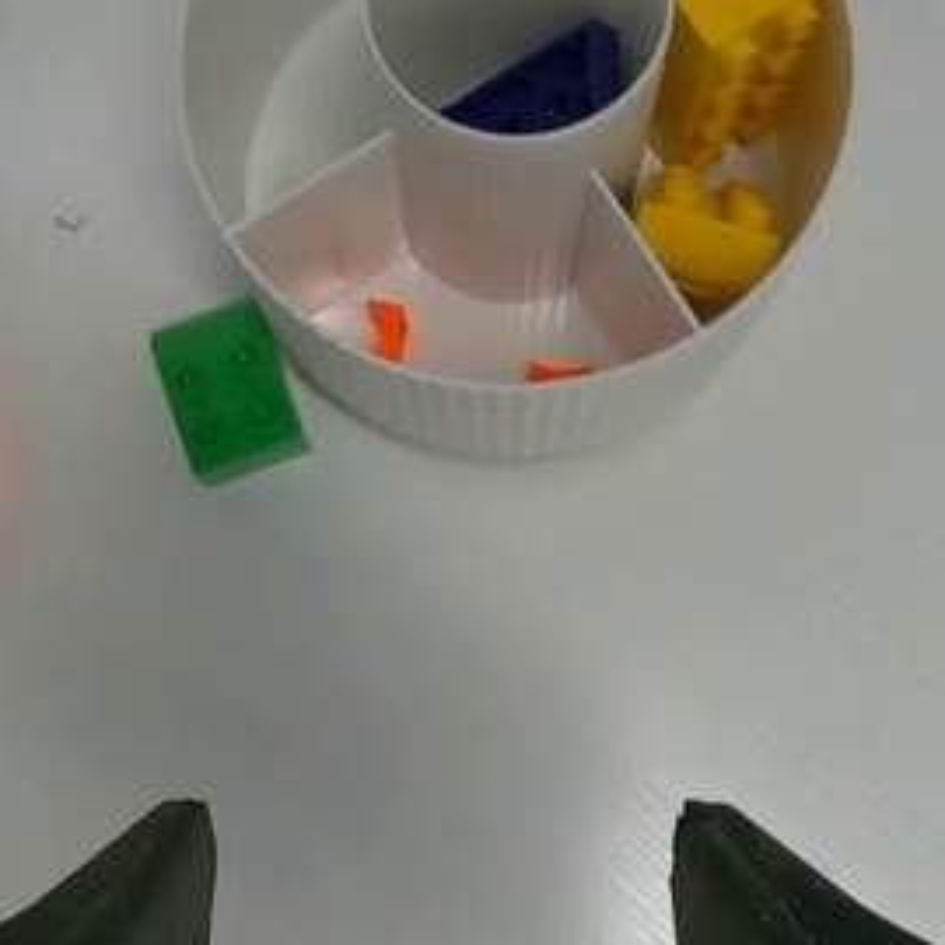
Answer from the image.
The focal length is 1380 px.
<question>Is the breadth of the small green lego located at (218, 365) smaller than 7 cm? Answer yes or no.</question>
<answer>yes</answer>
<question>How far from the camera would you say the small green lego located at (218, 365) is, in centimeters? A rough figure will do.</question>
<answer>about 37 cm</answer>
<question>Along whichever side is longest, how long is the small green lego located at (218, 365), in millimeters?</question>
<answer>about 44 mm</answer>
